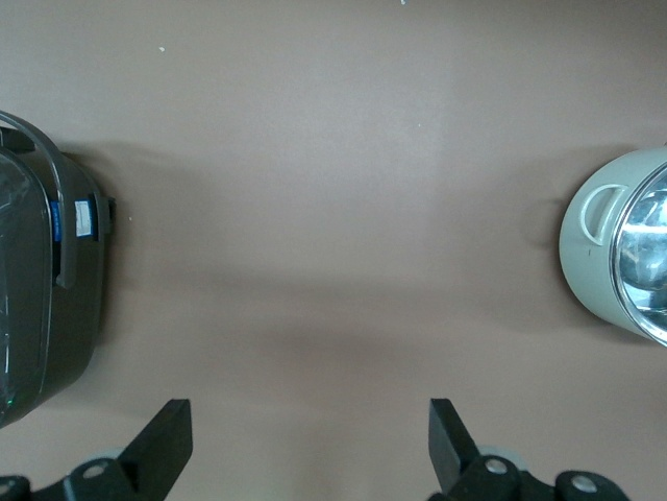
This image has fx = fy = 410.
How far must the end effector travel sideways and vertically to aim directly at the lid at (26, 273)? In cm, please.
Answer:
33.4 centimetres left, then 1.7 centimetres up
How far away along the pointing direction is the lid at (26, 273) from the gripper fingertips? In cm, please.
Answer:
Around 28.2 centimetres
